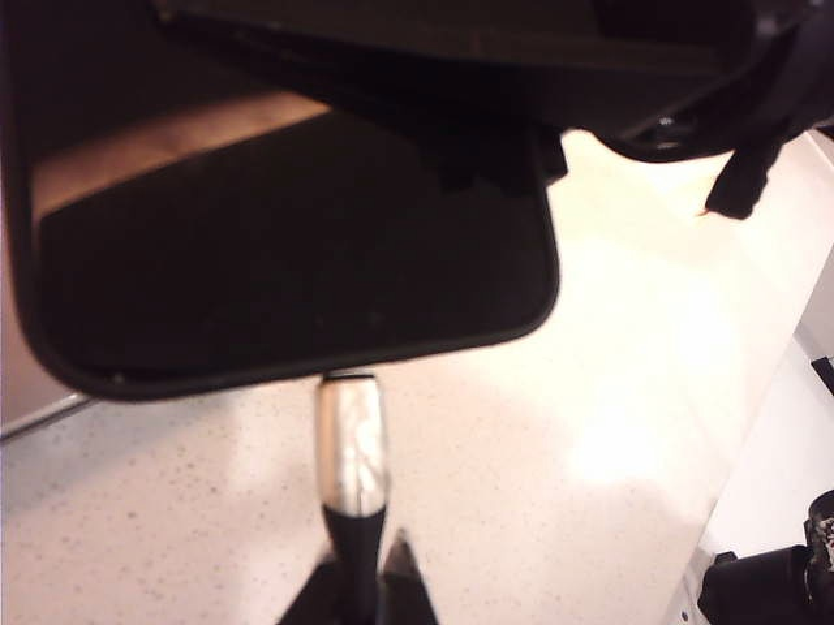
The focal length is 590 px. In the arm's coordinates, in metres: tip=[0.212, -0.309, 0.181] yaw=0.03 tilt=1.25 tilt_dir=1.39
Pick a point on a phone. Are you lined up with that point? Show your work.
Phone: pixel (288, 249)
Going straight down, the gripper lands: below the picture
Offset right in the picture ≈ -0.030 m
Offset up in the picture ≈ 0.028 m
Picture right, in the arm's axes = (cos(yaw), sin(yaw)) = (cos(0.03), sin(0.03)) = (1.000, 0.030)
Picture up, in the arm's axes = (-sin(yaw), cos(yaw)) = (-0.030, 1.000)
Move = offset right × picture right + offset up × picture up = -0.030 × (1.000, 0.030) + 0.028 × (-0.030, 1.000) = (-0.031, 0.027) m
Goal = tip + move = (0.212, -0.309) + (-0.031, 0.027) = (0.181, -0.282) m
Length of the move = √((-0.031)² + 0.027²) = 0.041 m
Lined up (within 0.02 m)? 0.041 ≥ 0.02, so no
